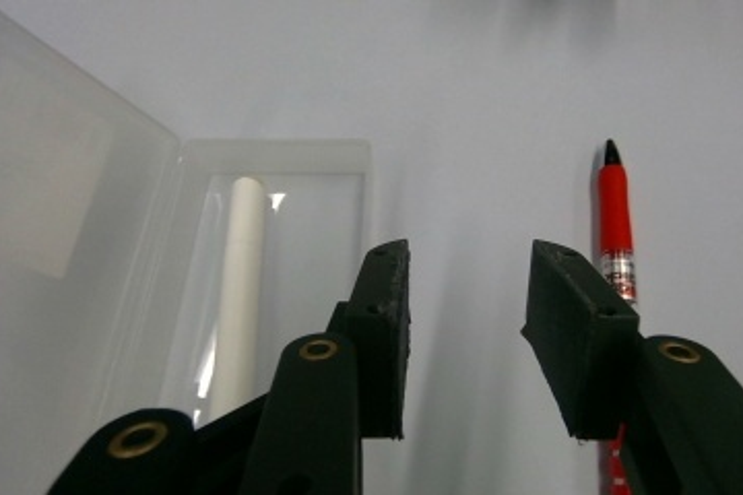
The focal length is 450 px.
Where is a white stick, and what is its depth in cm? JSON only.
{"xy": [232, 386], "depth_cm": 14.2}
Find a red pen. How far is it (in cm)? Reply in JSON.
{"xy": [618, 262], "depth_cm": 16.1}
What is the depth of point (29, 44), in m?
0.130
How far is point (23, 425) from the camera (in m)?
0.142
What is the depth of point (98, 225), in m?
0.144
